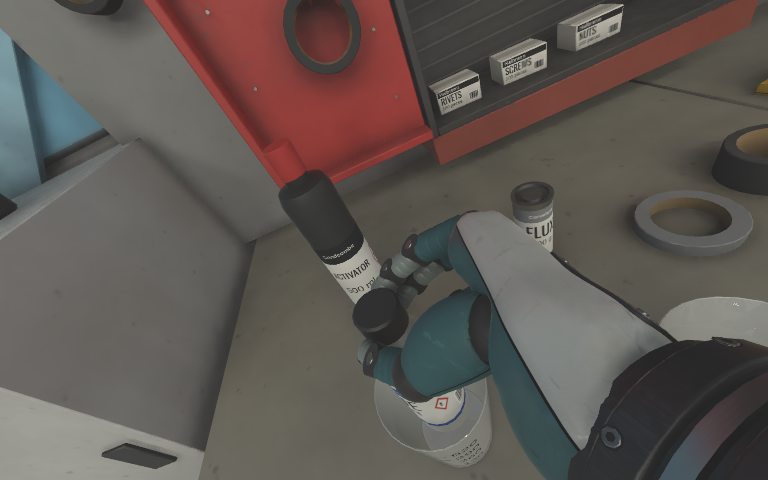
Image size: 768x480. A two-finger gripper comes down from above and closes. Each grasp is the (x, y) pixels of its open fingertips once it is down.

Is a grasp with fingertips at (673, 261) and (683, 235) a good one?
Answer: Yes

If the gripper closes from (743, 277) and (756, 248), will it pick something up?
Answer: No

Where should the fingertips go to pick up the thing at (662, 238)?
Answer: [[712, 229], [761, 238]]

